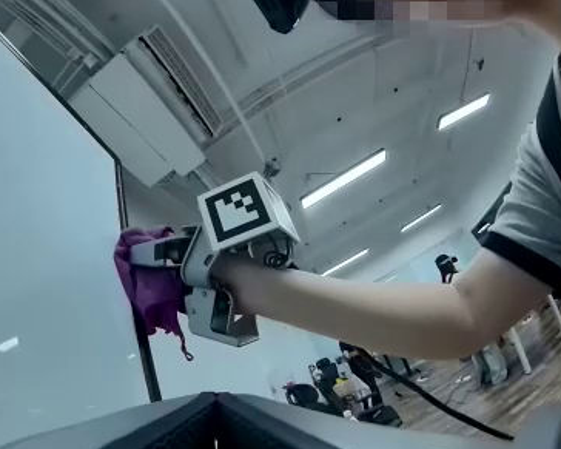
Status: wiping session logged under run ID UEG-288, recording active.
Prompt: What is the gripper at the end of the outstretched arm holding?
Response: A bunched purple cloth

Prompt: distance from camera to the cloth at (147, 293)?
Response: 22 centimeters

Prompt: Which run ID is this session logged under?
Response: UEG-288

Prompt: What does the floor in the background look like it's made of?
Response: It looks like wood or wood-effect planks.

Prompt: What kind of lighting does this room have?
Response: Long, bright ceiling strip lights

